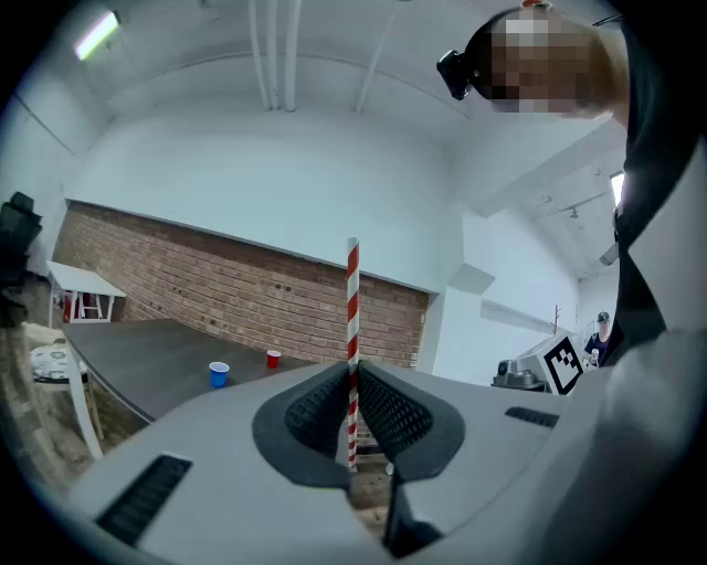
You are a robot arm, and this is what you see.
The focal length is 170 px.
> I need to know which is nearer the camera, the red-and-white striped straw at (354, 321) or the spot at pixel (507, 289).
The red-and-white striped straw at (354, 321) is nearer.
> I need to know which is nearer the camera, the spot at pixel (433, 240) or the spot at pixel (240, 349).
The spot at pixel (240, 349) is nearer.
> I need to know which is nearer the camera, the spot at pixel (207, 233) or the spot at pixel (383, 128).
The spot at pixel (207, 233) is nearer.
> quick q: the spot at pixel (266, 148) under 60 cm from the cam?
no
